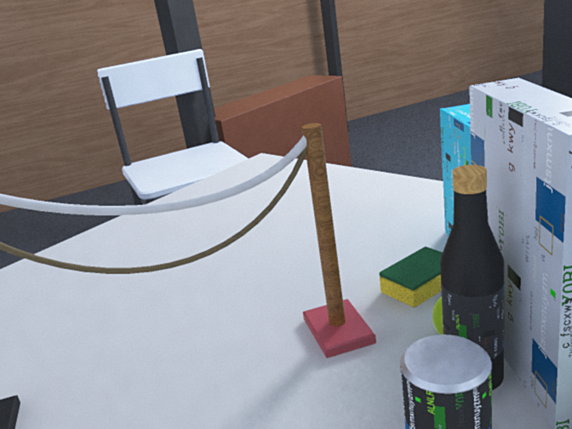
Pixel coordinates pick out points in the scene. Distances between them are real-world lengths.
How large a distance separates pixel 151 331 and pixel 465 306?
42.7 cm

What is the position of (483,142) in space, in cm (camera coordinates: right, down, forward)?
(20.0, -7.3, 59.8)

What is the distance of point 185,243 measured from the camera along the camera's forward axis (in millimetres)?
1041

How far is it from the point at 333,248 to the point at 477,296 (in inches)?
7.13

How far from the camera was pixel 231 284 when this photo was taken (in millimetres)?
881

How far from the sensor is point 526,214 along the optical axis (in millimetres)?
523

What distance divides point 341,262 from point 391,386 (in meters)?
0.29

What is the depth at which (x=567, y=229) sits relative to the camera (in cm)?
45.9

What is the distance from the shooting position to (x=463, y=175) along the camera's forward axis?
526 mm

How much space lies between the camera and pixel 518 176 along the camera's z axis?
52.6cm

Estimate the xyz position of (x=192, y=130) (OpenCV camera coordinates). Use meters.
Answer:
(-0.402, -0.361, 2.565)

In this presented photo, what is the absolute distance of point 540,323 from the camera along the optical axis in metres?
0.53

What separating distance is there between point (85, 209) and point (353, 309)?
13.63 inches

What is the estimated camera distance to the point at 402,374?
1.602 ft

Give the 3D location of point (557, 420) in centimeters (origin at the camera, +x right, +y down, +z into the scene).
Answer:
(24.8, 18.8, 53.5)

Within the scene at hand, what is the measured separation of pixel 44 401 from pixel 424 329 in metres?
0.45

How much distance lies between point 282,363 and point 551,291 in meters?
0.32

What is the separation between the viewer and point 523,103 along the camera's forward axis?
0.52m
